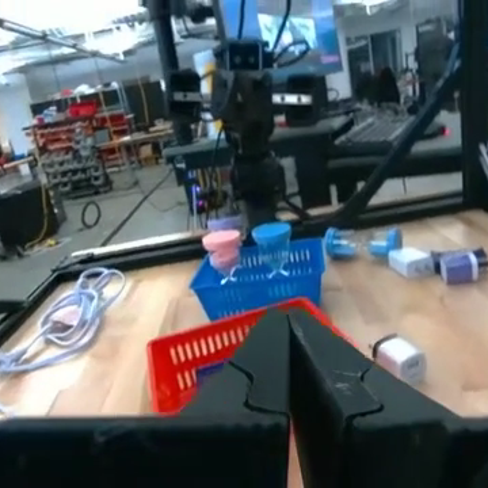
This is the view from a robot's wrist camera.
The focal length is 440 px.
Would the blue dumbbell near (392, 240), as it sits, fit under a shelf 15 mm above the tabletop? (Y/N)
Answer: N
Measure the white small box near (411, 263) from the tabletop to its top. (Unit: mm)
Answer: Its top is 21 mm up.
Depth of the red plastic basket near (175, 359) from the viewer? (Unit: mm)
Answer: The red plastic basket near (175, 359) sits about 392 mm away.
